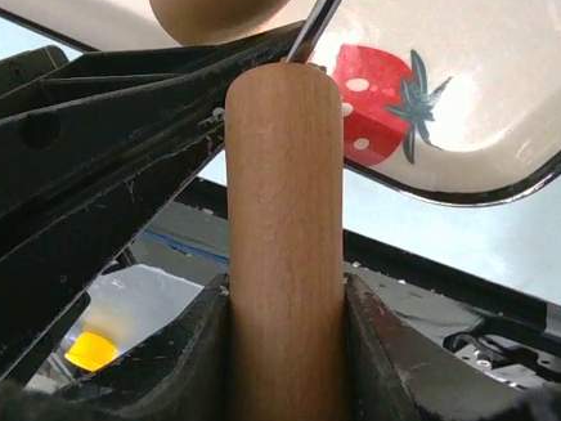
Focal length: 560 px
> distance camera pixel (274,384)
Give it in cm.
Close to 10.7 cm.
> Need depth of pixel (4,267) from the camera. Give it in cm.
The camera is 12.2 cm from pixel (4,267).
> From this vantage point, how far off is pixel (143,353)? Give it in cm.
That's 8.9 cm.
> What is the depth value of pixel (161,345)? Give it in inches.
Close to 3.6 in.
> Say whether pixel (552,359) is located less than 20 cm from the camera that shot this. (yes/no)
no
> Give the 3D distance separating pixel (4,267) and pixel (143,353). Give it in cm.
I get 5.2 cm.
